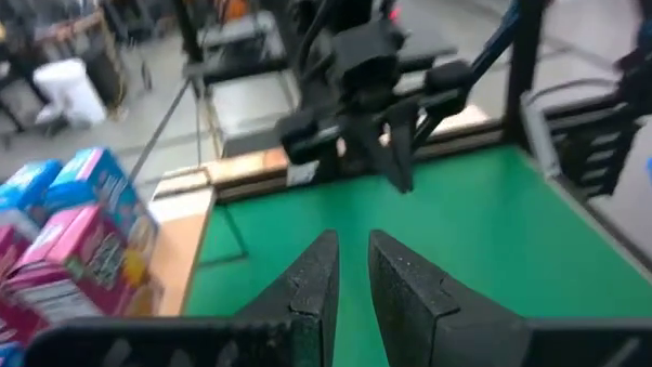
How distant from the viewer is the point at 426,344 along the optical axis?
0.203ft

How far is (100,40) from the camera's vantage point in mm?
4055

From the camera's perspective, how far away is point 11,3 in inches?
128.58

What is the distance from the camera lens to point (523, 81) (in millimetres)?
598

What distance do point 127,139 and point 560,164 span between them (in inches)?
129.04

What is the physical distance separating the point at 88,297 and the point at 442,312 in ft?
0.921

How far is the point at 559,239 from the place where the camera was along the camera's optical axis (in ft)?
1.589

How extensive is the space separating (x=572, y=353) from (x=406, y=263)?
0.045 metres

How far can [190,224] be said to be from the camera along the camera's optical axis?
1.425 feet

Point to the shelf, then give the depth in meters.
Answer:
(178, 254), 0.396 meters

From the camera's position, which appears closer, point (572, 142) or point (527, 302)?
point (527, 302)

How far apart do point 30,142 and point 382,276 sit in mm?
4480

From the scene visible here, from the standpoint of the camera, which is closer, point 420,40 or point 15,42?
point 420,40

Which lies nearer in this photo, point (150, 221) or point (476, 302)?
point (476, 302)

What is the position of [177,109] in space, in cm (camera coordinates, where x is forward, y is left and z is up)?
(339.7, 145.7, 72.0)

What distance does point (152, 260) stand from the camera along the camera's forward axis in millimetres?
398

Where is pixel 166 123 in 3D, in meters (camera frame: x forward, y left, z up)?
(3.158, 1.453, 0.541)

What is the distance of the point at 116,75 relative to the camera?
3.792 m
